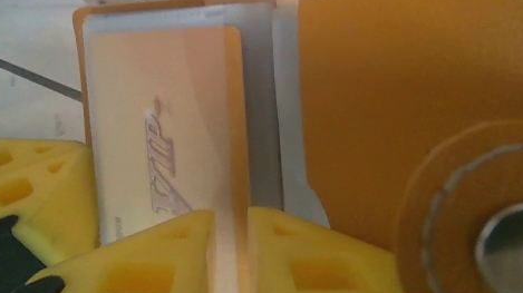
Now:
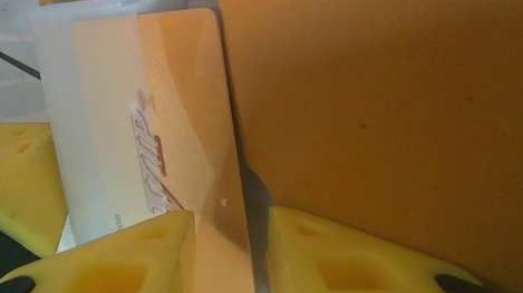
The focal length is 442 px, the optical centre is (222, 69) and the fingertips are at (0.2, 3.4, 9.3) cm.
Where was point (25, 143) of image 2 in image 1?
[55, 161]
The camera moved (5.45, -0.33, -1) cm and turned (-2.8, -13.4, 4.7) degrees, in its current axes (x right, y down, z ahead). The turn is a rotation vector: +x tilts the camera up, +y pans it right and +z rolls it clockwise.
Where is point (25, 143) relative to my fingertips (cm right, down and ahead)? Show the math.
Same point in image 1: (55, 161)
Lens distortion: small
Without the rotation = (55, 161) rotated by (2.8, 13.4, -4.7) degrees = (173, 143)
Parallax in x = 173 − 25 = 148 px
Pixels from centre = 173 − 222 = -49 px
Depth = (focal length × move right − pixels from centre × move ahead) ÷ parallax = (442 × 5.45 − (-49) × (-1)) ÷ 148 = (2408.9 − 49) ÷ 148 = 2359.9 ÷ 148 = 15.9 cm
Right of the camera = (x − centre x) × depth ÷ focal length = (25 − 222) × 15.9 ÷ 442 = -7.1 cm
Down from the camera = (y − centre y) × depth ÷ focal length = (143 − 69) × 15.9 ÷ 442 = 2.7 cm
From the fingertips = (right, down, depth) − fingertips = (-7.1, 2.7, 15.9) − (0.2, 3.4, 9.3) = (-7.3, -0.7, 6.6) cm
If I closed now, would that point be between the fingertips? no
